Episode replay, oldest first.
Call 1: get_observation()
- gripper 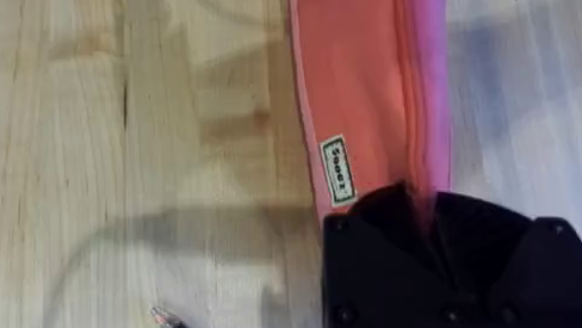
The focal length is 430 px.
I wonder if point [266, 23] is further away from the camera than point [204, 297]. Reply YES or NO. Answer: YES
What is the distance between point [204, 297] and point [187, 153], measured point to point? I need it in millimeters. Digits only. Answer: 88
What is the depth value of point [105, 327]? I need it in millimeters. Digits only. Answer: 251
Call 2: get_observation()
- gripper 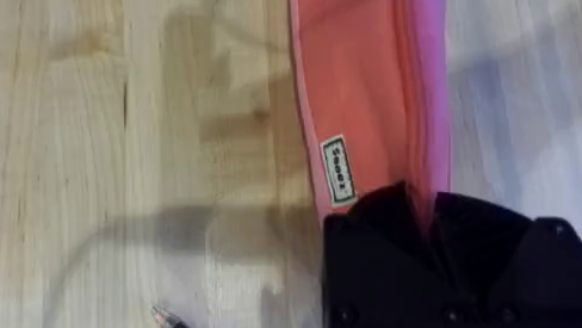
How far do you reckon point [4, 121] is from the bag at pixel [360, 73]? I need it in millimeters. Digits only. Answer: 218
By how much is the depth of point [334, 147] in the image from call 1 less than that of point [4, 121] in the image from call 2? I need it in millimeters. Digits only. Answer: 44
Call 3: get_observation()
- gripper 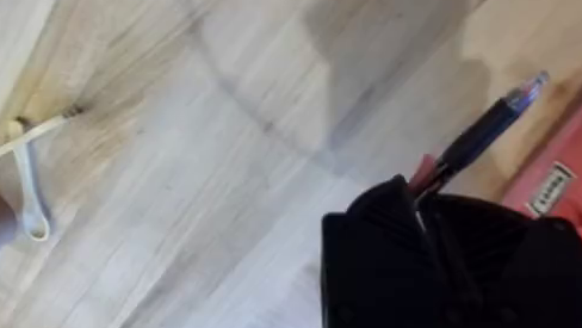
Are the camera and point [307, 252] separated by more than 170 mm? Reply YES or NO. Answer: YES
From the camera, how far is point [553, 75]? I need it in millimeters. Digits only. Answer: 287
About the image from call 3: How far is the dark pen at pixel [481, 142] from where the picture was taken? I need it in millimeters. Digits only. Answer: 175
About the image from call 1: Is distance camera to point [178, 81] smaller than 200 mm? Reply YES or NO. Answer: NO
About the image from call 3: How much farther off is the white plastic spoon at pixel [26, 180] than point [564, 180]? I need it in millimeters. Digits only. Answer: 108
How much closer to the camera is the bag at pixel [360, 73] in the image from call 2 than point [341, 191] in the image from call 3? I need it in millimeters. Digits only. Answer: 129
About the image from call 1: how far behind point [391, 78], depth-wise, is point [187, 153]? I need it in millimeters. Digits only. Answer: 70
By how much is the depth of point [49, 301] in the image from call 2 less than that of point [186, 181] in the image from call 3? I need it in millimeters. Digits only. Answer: 107
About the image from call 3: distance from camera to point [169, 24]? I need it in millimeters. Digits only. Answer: 315
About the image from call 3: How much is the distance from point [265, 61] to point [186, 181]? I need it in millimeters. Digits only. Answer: 119
